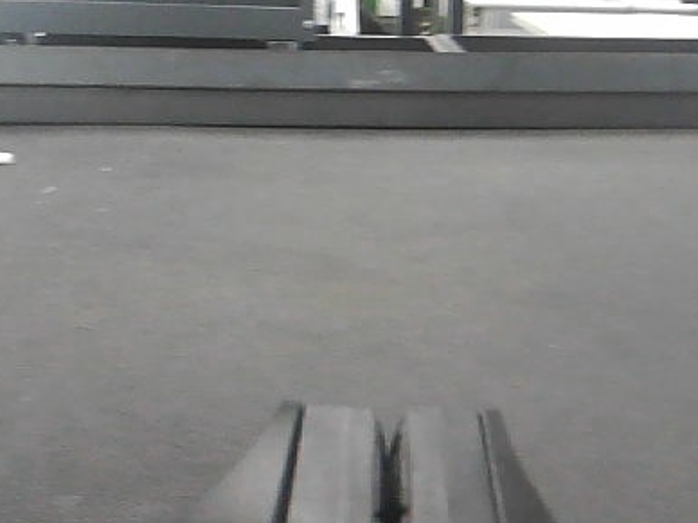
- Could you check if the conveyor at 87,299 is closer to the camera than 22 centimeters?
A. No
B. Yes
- A.
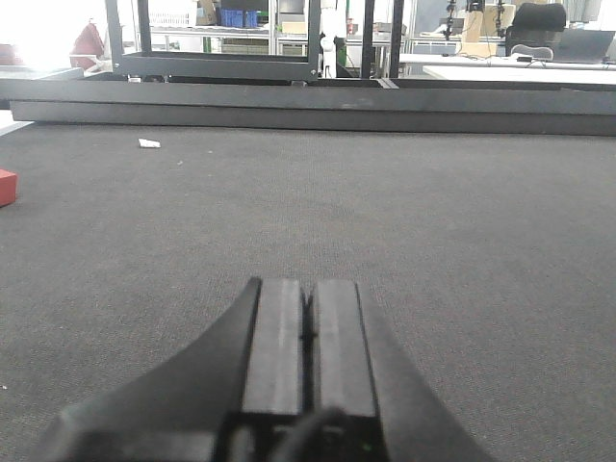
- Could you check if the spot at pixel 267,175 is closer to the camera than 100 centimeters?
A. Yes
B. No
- A.
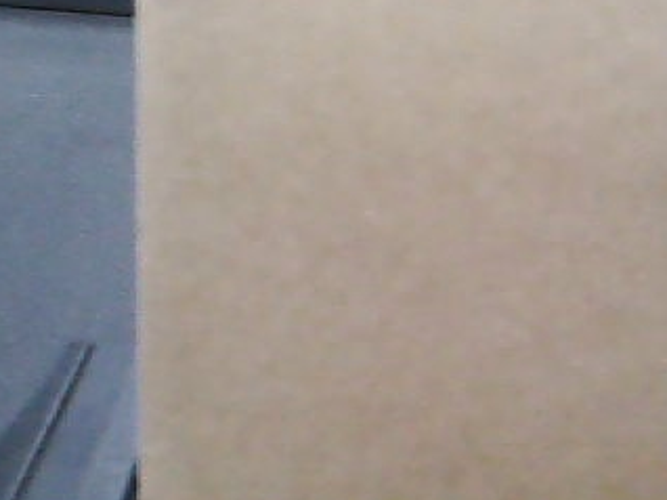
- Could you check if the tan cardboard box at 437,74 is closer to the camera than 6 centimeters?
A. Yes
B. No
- B.
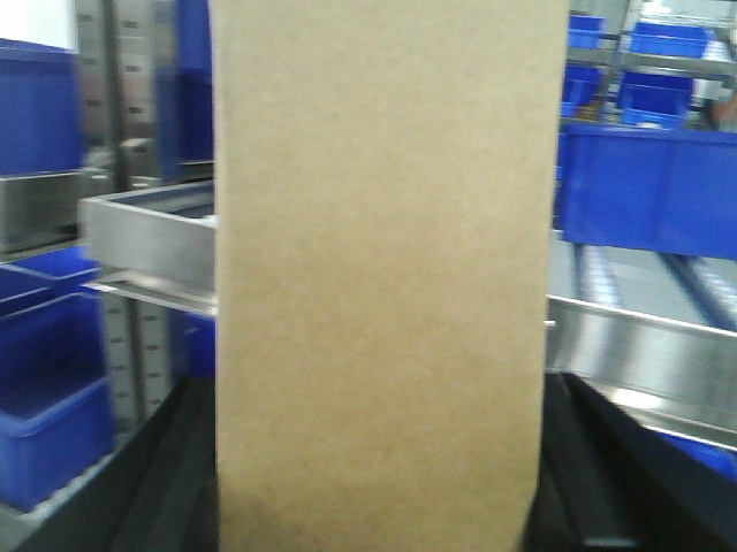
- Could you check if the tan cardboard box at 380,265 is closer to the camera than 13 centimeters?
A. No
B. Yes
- B.
